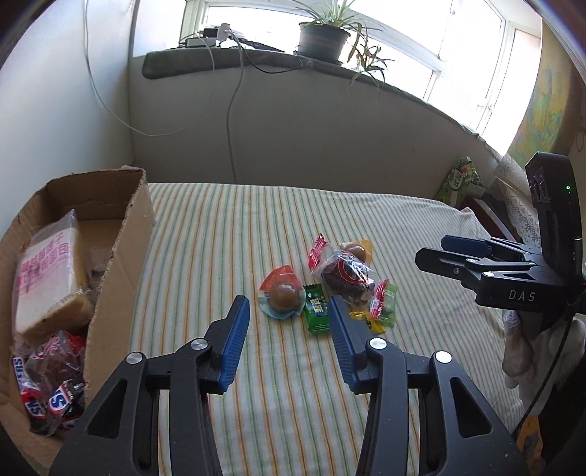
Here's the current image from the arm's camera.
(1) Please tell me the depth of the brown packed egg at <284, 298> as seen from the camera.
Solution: 6.9 inches
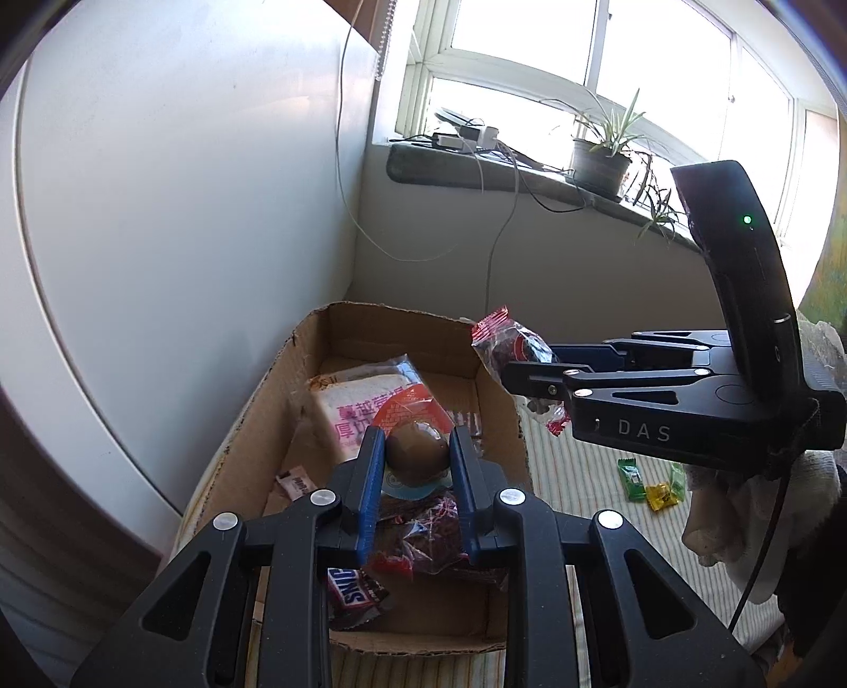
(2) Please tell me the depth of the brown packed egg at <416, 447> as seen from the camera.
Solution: 4.5 inches
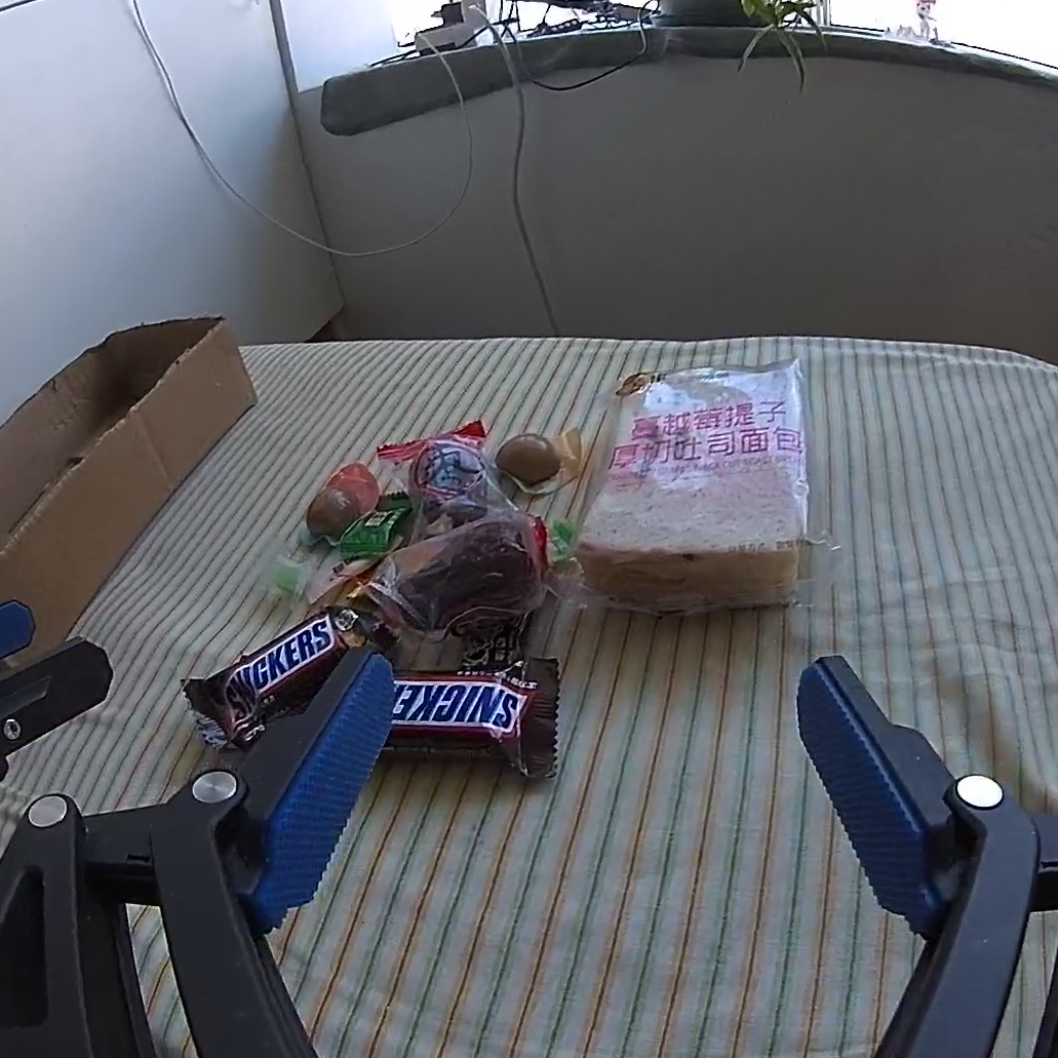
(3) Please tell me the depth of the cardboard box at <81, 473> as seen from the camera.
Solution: 9.5 inches
